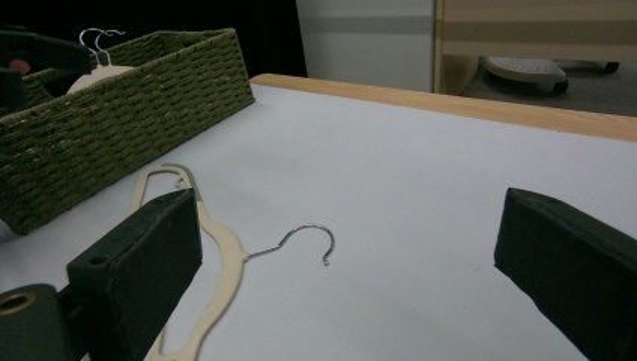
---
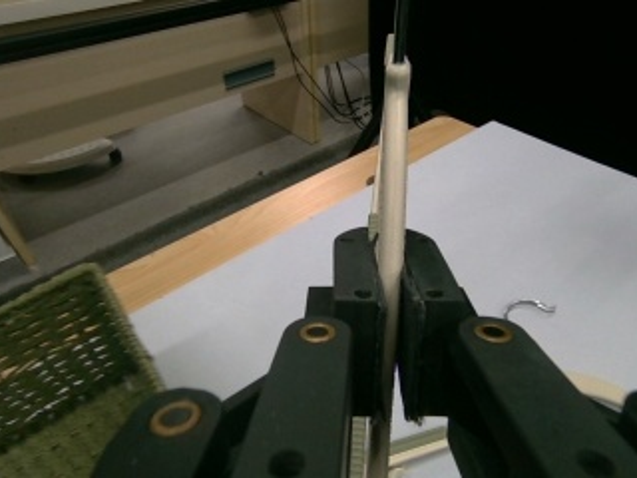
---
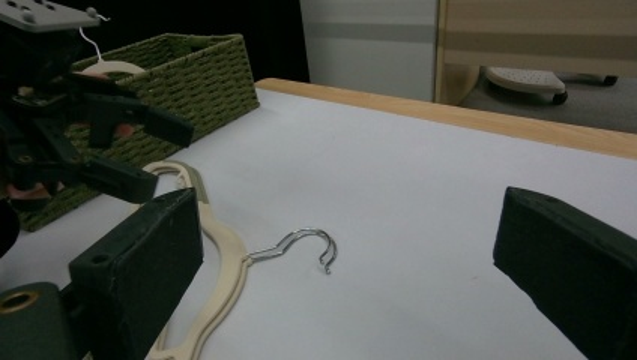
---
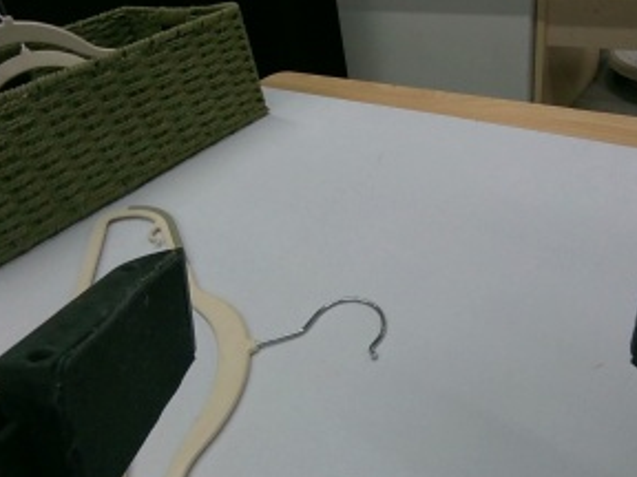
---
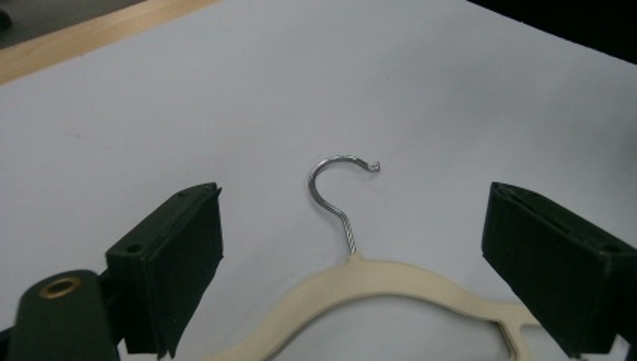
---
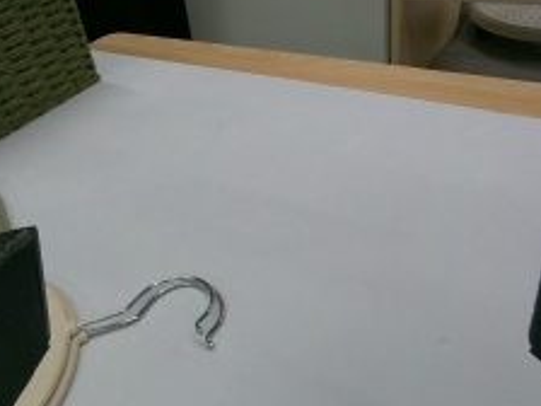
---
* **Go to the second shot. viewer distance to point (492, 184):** 584 mm
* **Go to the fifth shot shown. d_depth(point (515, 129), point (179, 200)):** 193 mm
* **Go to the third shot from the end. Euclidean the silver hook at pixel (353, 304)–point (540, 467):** 139 mm
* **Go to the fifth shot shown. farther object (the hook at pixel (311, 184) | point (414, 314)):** the hook at pixel (311, 184)
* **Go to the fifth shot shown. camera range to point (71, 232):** 198 mm
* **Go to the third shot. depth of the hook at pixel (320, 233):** 311 mm
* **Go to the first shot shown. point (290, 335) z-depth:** 225 mm
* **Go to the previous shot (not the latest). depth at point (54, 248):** 191 mm
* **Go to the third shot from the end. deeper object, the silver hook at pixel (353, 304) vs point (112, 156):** point (112, 156)
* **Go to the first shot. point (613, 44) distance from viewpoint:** 1069 mm
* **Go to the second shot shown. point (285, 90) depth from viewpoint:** 1881 mm
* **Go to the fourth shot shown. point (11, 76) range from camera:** 487 mm
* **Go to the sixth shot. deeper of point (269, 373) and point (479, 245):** point (479, 245)
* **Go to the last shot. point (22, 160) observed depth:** 448 mm
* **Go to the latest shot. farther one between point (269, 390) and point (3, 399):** point (269, 390)
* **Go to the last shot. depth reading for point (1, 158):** 456 mm
